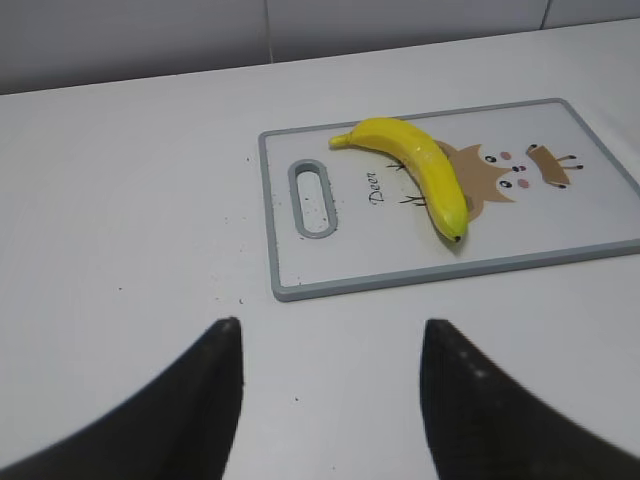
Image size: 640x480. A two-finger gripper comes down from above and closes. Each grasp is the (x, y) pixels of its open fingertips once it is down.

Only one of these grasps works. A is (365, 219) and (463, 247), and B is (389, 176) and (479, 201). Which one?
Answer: B

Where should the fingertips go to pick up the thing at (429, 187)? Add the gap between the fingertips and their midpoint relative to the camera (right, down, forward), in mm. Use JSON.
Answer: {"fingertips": [[393, 183], [448, 156]], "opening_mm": 73, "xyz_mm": [103, -54, 499]}

